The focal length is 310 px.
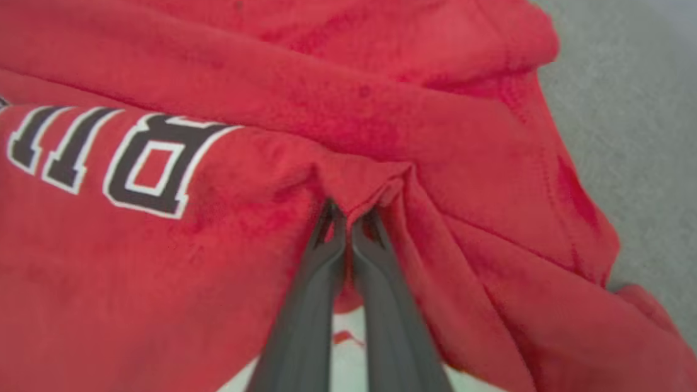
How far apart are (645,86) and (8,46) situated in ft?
1.005

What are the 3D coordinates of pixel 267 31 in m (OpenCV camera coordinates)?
(-0.035, -0.072, 0.130)

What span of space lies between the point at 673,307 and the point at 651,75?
0.404 ft

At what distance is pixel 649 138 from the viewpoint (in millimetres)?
154

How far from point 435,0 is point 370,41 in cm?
4.1

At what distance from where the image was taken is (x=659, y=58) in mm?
163

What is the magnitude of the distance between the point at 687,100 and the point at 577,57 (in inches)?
3.08

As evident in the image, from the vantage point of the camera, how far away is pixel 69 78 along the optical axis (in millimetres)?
120

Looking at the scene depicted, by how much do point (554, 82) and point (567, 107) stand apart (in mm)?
14

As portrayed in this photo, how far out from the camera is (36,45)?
118mm

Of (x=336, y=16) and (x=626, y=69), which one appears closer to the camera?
(x=336, y=16)

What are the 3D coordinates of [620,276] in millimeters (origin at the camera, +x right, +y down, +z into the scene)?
(130, 39, 145)

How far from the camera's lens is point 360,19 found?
134 mm

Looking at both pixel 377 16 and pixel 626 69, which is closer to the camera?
pixel 377 16

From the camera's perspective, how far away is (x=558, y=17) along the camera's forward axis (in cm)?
15.1

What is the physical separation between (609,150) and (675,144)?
47 mm

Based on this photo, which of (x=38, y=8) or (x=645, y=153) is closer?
(x=38, y=8)

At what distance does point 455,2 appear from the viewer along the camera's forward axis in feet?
0.456

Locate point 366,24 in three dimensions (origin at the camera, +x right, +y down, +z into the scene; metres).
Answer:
(0.008, -0.077, 0.134)

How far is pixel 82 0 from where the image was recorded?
11.7 cm

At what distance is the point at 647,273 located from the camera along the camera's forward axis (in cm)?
14.7
